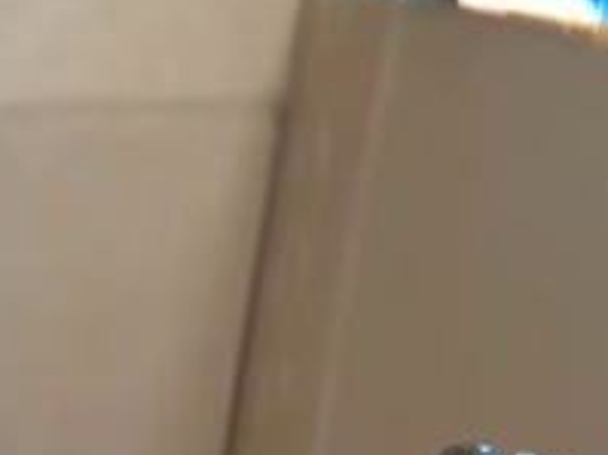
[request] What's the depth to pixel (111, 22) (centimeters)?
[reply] 71.1
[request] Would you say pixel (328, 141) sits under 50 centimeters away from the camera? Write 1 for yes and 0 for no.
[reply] 0
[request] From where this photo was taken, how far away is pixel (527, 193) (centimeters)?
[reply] 73.5
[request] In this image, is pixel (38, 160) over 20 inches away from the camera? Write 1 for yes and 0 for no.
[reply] 1
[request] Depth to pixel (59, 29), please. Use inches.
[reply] 26.8
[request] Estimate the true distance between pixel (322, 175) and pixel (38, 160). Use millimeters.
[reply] 242
